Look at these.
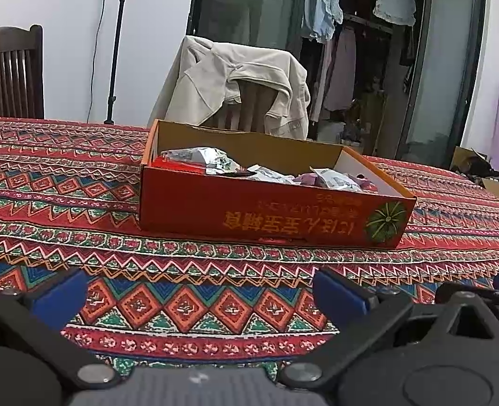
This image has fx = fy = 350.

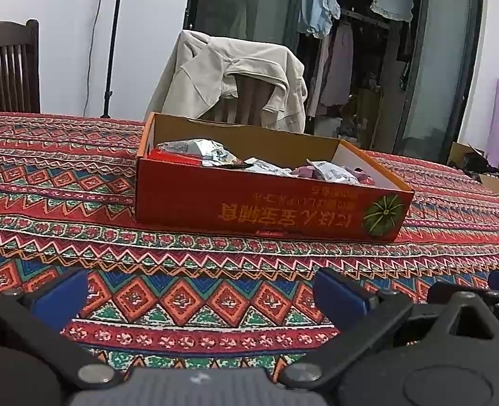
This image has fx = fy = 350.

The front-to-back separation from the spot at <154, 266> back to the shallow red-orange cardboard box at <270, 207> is 0.08 m.
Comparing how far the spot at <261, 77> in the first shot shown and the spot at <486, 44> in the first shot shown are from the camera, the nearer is the spot at <261, 77> in the first shot shown.
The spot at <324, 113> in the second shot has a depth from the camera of 3.87 m.
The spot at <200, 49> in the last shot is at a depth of 1.18 m.
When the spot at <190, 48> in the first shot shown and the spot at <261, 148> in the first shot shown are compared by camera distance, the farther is the spot at <190, 48> in the first shot shown.
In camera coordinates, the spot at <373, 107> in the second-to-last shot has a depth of 3.98 m.
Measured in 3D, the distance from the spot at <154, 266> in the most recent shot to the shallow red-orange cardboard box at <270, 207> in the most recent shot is 0.14 m.
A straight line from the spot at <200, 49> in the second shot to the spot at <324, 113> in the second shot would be 2.92 m long.
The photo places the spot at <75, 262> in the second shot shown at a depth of 0.27 m.
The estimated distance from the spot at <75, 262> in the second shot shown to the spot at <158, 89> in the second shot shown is 1.10 m.
